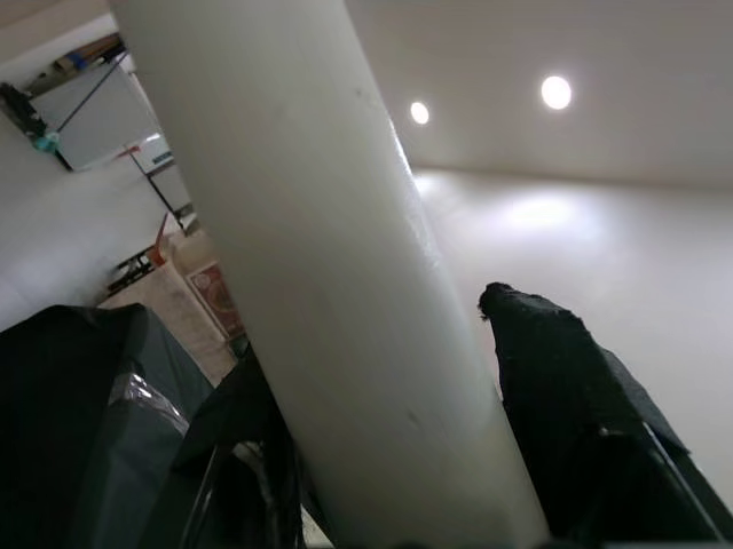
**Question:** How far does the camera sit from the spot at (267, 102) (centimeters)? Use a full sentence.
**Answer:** The image puts the spot at (267, 102) at a depth of 5.9 centimeters.

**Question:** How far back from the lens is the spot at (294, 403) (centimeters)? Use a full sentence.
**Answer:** In this image, the depth of the spot at (294, 403) is roughly 6.3 centimeters.

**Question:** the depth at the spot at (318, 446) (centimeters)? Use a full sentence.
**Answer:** Along the camera's viewing axis, the spot at (318, 446) is 6.4 centimeters out.

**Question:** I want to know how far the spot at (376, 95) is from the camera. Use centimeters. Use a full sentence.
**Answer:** The estimated depth of the spot at (376, 95) from the camera is 6.4 centimeters.

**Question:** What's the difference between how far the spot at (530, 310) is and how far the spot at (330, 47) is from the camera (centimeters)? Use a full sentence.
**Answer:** The depth gap between the spot at (330, 47) and the farther spot at (530, 310) is 2.0 centimeters.

